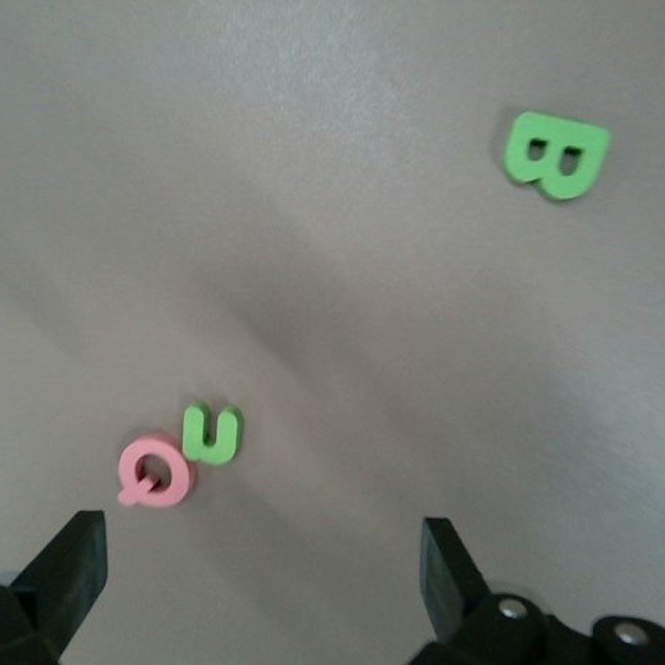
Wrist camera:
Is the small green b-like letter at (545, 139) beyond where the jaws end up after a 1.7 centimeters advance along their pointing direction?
yes
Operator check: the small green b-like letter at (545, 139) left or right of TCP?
Confirmed: right.
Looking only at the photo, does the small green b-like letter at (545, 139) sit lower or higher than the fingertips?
In the photo, the small green b-like letter at (545, 139) appears higher than the fingertips.
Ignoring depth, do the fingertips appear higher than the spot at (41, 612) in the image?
Yes.
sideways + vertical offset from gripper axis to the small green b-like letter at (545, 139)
It's 9.6 centimeters right and 12.9 centimeters up.
